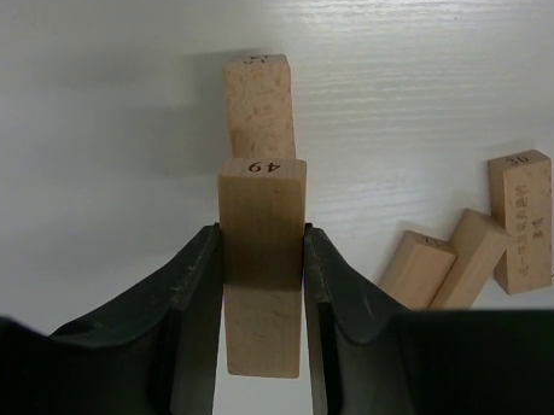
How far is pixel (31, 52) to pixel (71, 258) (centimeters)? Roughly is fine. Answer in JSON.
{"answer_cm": 10}
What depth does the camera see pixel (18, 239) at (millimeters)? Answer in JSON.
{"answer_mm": 239}
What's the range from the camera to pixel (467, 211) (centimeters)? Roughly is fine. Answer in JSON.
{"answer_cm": 24}
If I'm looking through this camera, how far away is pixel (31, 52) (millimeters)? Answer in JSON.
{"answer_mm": 201}
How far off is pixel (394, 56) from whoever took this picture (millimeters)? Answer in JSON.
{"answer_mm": 209}
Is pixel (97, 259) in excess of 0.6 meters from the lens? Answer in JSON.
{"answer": false}
